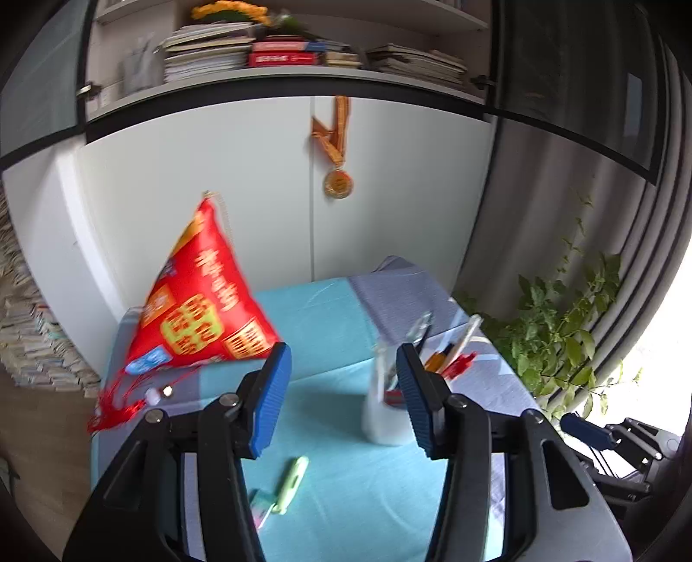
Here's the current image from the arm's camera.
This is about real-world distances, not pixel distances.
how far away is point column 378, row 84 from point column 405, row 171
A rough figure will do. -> 228mm
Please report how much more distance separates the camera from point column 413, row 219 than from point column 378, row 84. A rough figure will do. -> 237mm
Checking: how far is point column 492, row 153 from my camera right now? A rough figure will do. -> 685mm
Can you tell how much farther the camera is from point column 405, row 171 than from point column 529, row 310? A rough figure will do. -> 107mm
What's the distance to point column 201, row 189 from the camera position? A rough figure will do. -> 461mm
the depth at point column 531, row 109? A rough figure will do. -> 463mm
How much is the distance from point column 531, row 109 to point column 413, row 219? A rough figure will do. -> 483mm
